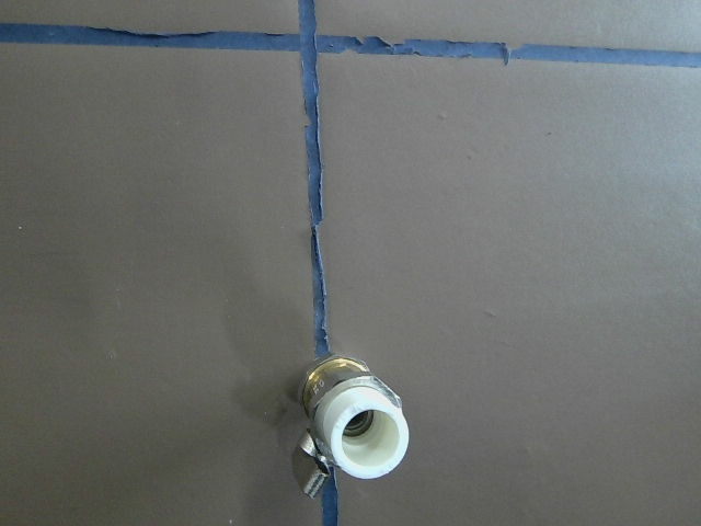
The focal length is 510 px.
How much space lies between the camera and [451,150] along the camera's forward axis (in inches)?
12.40

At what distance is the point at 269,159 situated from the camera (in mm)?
289

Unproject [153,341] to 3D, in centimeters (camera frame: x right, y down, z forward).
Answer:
(-10.7, 4.1, 27.6)

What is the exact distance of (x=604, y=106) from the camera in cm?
33.9

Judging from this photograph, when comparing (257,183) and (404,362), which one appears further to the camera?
(404,362)

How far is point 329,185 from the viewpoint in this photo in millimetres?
297

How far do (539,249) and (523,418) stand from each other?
0.110 m

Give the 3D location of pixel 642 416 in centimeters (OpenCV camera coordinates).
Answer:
(20.1, 10.4, 35.0)

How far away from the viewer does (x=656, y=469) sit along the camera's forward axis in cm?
35.3

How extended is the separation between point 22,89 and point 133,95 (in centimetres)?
5.3

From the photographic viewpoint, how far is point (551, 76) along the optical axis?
1.081 ft

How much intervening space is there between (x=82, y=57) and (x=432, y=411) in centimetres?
28.0

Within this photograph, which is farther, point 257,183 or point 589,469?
point 589,469

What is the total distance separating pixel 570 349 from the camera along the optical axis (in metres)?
0.336

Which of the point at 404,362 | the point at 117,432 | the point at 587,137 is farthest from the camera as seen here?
the point at 587,137

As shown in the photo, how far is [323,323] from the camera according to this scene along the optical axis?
0.977ft

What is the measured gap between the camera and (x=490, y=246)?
0.322 metres

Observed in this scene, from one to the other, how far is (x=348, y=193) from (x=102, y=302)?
0.485 feet

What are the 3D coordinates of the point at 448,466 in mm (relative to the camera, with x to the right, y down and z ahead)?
(61, 125, 317)

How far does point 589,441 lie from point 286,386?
208 mm

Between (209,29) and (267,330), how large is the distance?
0.558 ft

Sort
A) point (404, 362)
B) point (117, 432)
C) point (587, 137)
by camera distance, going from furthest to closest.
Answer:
point (587, 137)
point (404, 362)
point (117, 432)

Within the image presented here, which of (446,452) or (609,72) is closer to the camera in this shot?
(446,452)
